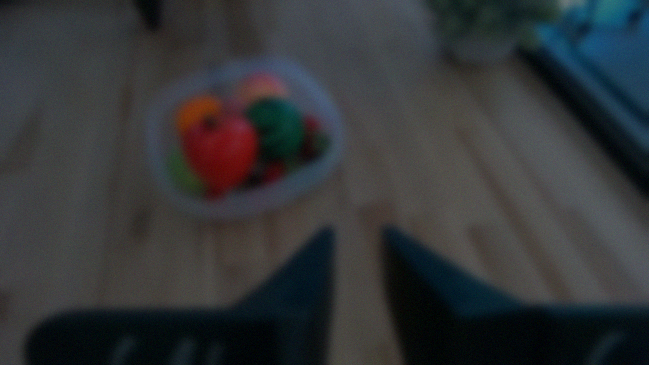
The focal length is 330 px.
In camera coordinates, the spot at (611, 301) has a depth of 266 millimeters.
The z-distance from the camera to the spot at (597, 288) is 272 millimeters.
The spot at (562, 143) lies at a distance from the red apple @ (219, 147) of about 355 millimeters.
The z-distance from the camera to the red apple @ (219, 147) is 249 millimeters.
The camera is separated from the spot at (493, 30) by 352 millimeters.
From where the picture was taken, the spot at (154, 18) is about 432 millimeters away.
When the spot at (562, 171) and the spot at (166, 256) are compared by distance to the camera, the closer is the spot at (166, 256).
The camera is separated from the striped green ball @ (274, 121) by 283 millimeters.
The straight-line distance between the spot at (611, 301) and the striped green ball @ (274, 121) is 315 millimeters.
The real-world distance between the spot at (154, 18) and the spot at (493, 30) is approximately 419 millimeters.
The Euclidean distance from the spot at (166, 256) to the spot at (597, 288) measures 365 millimeters.
